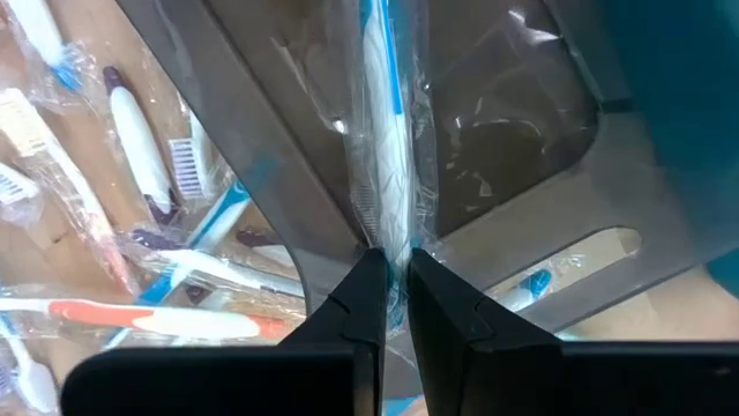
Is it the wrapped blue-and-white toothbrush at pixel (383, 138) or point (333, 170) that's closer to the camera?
the wrapped blue-and-white toothbrush at pixel (383, 138)

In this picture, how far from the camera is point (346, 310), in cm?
around 7.0 cm

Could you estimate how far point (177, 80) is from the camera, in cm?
around 16.8 cm

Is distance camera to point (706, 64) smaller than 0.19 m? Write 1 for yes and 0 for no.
1

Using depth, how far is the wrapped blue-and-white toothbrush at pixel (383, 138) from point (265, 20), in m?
around 0.093 m

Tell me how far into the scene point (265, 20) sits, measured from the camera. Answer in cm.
around 16.1 cm

